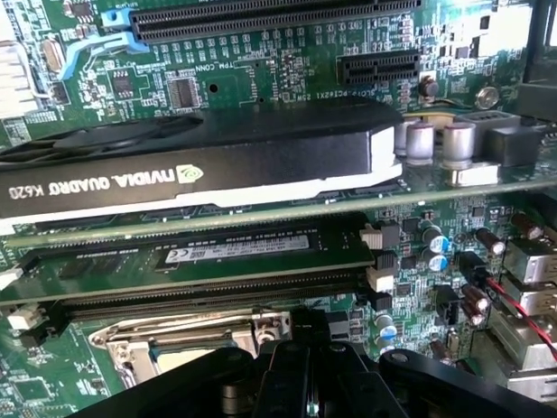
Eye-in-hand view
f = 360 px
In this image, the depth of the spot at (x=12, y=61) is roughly 0.11 m.
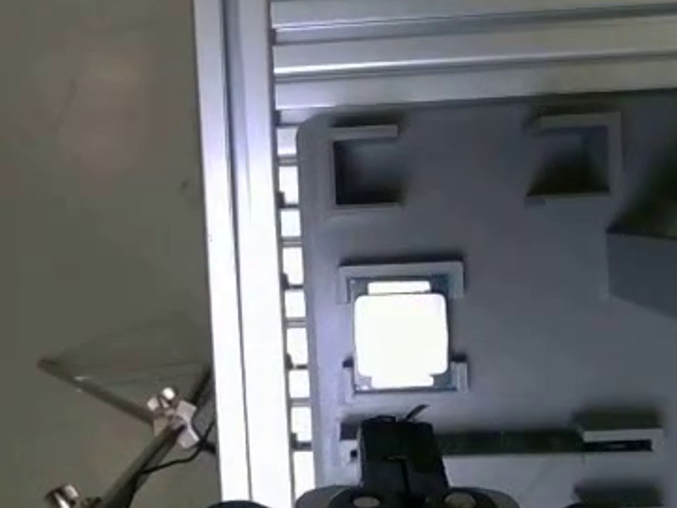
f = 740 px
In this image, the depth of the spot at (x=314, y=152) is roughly 0.34 m.
